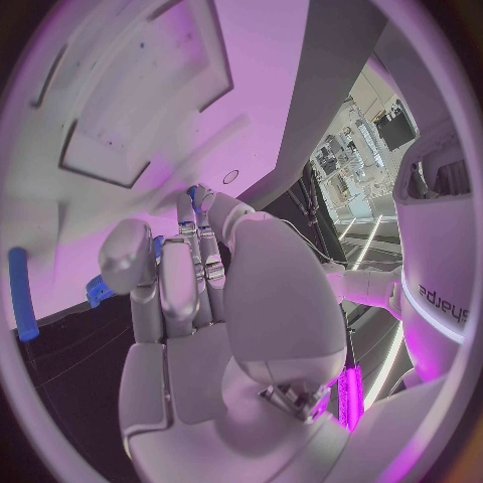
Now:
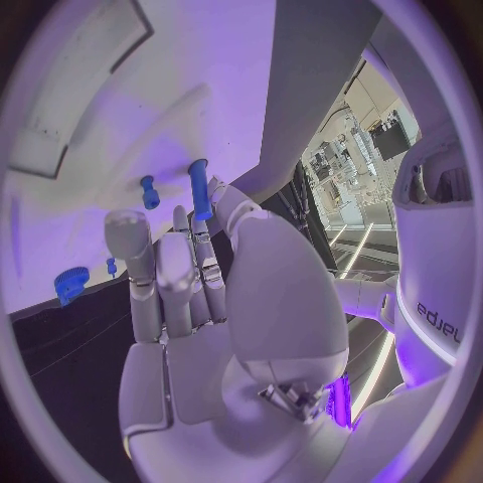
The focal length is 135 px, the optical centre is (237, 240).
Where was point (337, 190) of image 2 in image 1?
[345, 184]
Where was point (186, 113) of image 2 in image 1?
[229, 136]
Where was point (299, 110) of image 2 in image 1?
[310, 121]
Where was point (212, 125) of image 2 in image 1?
[245, 143]
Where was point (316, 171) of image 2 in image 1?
[323, 165]
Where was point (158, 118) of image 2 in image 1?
[209, 140]
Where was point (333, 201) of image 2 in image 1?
[341, 195]
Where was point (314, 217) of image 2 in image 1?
[323, 212]
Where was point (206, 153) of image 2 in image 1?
[239, 165]
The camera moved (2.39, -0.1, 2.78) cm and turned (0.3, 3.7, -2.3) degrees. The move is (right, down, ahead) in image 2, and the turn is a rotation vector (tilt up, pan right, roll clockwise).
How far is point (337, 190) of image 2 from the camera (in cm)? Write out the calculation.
Same point in image 1: (345, 184)
Lens distortion: too large to triangulate
Estimated depth ≈ 304.9 cm
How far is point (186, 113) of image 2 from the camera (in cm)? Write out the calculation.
Same point in image 1: (229, 136)
Lens distortion: too large to triangulate
Estimated depth ≈ 7.1 cm
